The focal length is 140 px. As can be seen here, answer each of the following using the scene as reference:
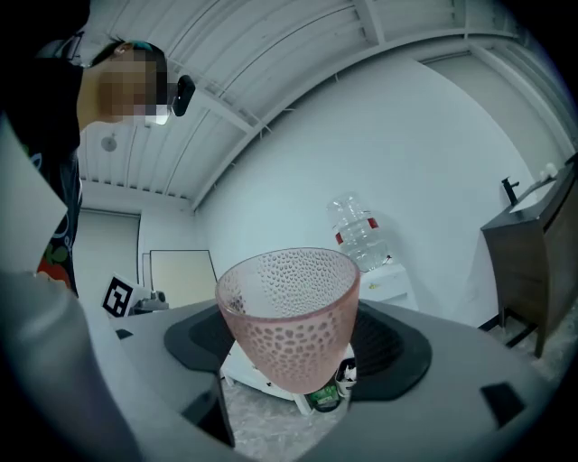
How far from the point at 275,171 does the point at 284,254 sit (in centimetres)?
147.6

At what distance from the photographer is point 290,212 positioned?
125.6cm

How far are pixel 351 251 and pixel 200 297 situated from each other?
6.819 ft

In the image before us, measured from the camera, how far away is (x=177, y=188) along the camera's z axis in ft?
6.146

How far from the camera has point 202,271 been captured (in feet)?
6.067

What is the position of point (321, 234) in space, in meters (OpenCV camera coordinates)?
(0.255, 0.034, 1.065)

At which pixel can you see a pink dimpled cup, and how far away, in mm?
(289, 312), 100 mm

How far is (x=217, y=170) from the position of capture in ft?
5.818

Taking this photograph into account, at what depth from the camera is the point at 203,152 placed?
1.555 meters

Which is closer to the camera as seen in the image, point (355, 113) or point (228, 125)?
point (355, 113)

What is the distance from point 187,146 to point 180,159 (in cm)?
23.1

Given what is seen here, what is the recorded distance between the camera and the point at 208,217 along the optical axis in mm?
2246

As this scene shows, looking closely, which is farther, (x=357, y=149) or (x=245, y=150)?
(x=245, y=150)

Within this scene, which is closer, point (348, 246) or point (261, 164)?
point (348, 246)

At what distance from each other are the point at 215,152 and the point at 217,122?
18.12 inches

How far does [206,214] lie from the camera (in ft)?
7.557

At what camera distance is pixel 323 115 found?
1.150 m

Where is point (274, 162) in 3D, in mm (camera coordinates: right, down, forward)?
(-178, -759, 1445)
